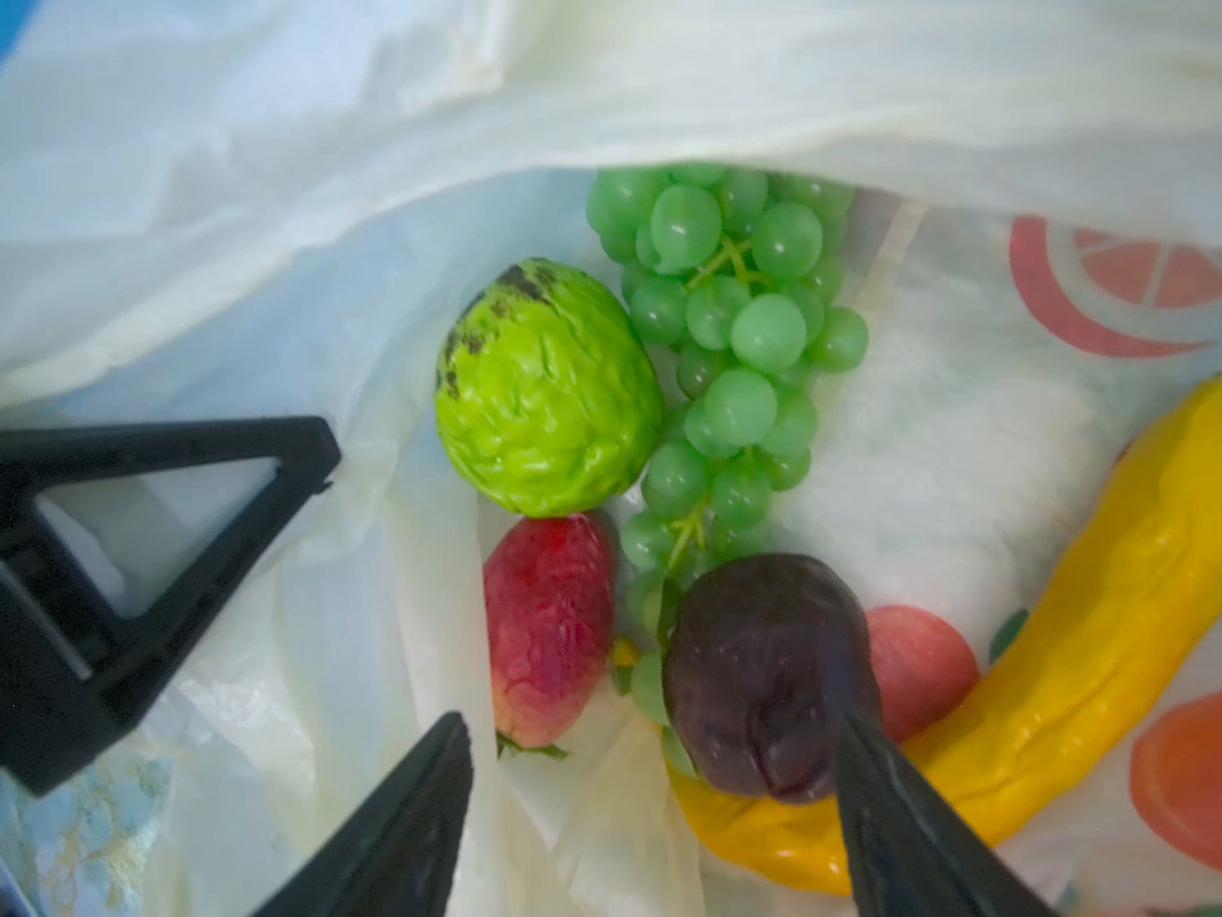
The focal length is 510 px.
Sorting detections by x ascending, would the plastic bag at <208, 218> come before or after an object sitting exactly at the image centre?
before

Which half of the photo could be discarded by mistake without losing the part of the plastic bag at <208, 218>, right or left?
right

